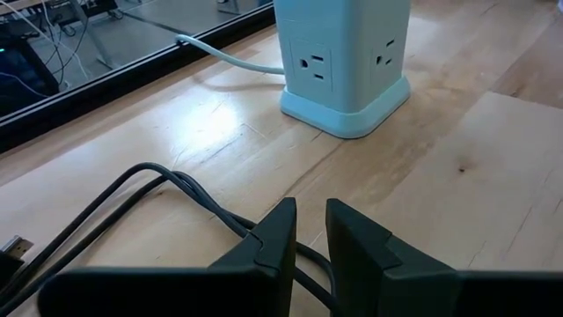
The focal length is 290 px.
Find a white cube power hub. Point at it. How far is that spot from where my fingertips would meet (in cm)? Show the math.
Where the fingertips would meet: pixel (309, 210), depth ~ 11.0 cm
White cube power hub: pixel (343, 35), depth ~ 15.6 cm
Forward = object depth - fingertip depth = 15.6 - 11.0 = 4.6 cm
Right of the fingertips ~ 2.3 cm
Down from the fingertips ~ -8.8 cm
Total distance = sqrt(forward**2 + right**2 + down**2) = sqrt(4.6**2 + 2.3**2 + (-8.8)**2) = 10.2 cm
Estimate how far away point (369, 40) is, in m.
0.16
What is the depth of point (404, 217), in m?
0.14
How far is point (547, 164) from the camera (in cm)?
15.4
